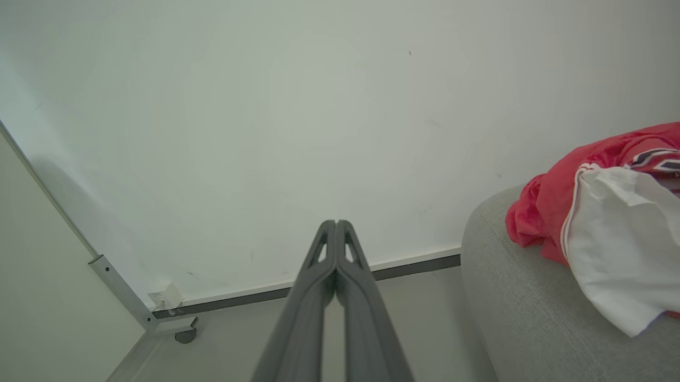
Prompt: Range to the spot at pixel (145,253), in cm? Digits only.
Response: 90.5

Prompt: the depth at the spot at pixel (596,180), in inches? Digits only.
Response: 7.1

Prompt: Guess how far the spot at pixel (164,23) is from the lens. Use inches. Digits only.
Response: 22.3

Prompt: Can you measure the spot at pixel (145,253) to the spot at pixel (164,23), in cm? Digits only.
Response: 72.8

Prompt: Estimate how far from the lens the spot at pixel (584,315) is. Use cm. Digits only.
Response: 22.2

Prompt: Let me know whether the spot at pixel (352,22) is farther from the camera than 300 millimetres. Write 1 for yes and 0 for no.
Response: 1

